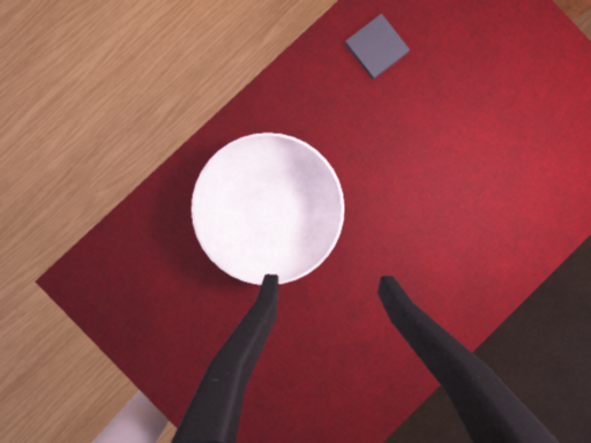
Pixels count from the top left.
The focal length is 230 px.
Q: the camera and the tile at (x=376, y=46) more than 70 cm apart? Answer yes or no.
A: no
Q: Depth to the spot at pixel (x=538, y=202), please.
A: roughly 36 cm
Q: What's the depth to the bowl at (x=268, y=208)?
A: roughly 35 cm
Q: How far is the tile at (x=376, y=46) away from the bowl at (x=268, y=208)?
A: roughly 30 cm
